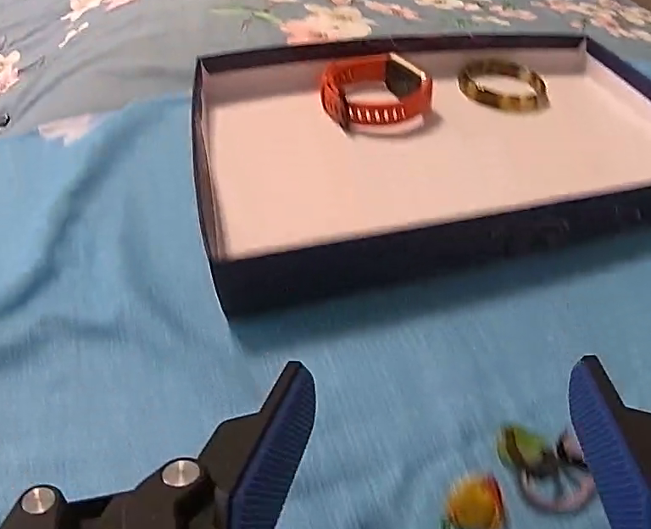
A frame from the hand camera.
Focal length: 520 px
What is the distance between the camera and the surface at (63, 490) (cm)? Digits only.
14.9

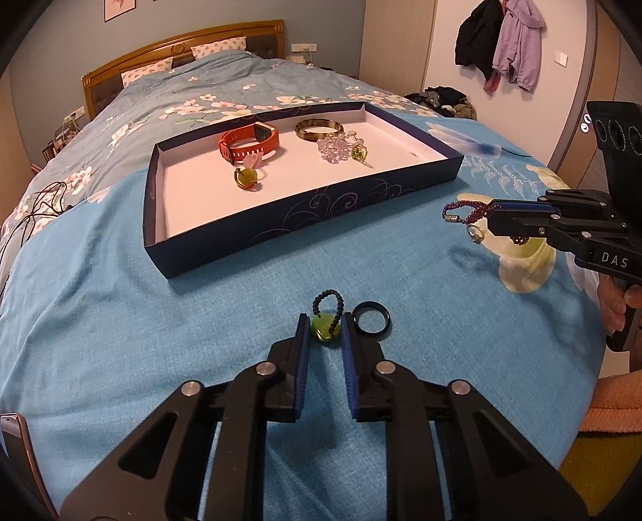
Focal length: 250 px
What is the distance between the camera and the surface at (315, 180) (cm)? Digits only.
21.8

